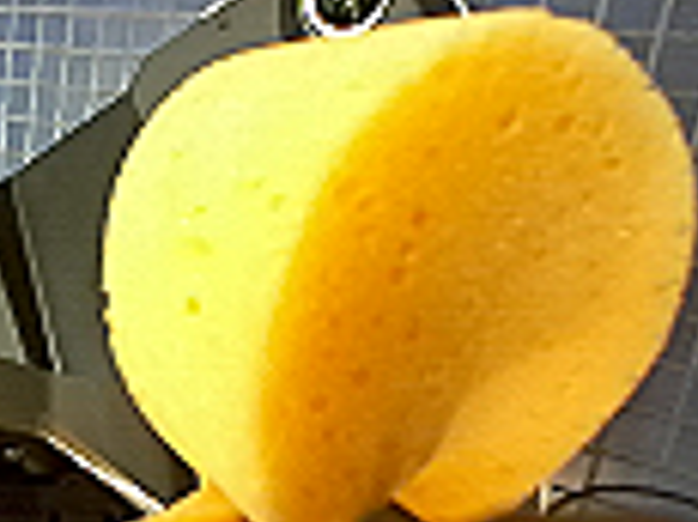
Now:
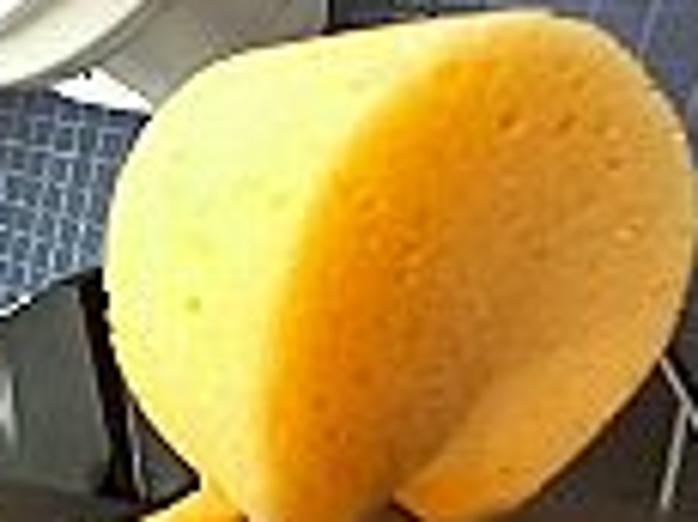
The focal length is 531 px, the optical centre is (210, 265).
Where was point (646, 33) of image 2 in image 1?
out of view
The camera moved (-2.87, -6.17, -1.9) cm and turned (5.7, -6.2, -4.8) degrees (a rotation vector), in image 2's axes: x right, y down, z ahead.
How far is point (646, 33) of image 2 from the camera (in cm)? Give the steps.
Match in image 1: out of view, so can't triangulate
Depth by eye ≈ 53.1 cm
